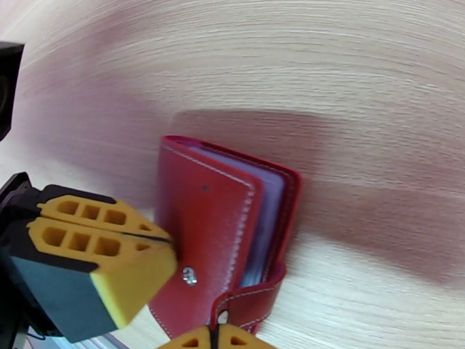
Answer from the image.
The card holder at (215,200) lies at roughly 11.4 cm from the camera.
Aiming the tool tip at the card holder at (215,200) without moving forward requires 0.1 cm to the left and 3.1 cm up.
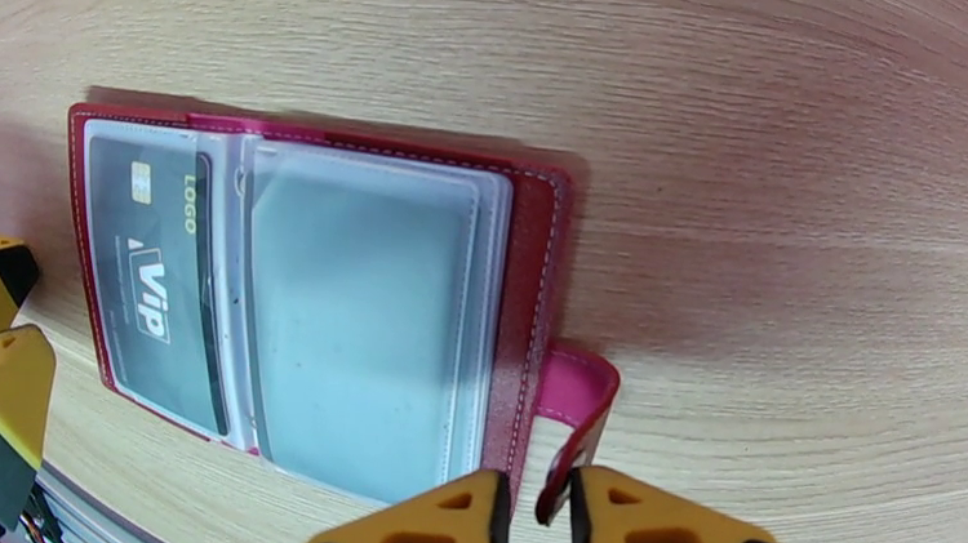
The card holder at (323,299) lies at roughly 11.9 cm from the camera.
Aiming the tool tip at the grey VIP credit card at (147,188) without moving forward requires 10.8 cm to the left and 3.8 cm up.
